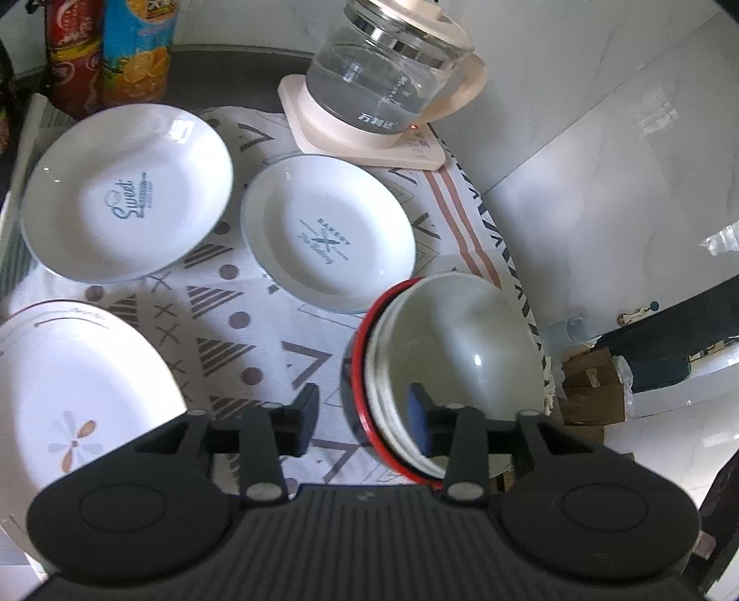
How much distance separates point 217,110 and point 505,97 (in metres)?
0.607

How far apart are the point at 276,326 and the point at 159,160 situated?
21.4cm

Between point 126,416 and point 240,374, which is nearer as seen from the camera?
point 126,416

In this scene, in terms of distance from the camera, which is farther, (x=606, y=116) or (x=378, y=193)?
(x=606, y=116)

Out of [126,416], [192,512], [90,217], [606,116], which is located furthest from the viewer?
[606,116]

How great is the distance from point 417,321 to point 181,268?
7.96 inches

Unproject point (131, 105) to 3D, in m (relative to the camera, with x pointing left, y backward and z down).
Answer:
(0.236, -0.243, -0.206)

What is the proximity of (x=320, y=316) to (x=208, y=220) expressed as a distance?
0.132 m

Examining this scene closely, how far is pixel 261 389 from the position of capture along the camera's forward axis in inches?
10.45

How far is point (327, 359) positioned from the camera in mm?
301

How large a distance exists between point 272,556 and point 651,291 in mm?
1034

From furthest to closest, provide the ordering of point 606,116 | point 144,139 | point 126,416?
point 606,116, point 144,139, point 126,416

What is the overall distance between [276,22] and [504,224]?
964 mm

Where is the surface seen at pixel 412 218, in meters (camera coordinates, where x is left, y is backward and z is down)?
(-0.059, -0.414, -0.112)

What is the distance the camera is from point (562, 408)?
108.8cm

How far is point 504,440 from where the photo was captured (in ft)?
0.296

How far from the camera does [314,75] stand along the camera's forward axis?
0.324 m

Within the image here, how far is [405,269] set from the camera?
341 millimetres

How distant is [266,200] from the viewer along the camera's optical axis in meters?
0.305

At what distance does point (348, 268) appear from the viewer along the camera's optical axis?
0.339 metres

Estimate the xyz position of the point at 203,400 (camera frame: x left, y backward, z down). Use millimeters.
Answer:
(124, -240, 70)

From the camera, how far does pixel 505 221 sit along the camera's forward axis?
1.071 metres
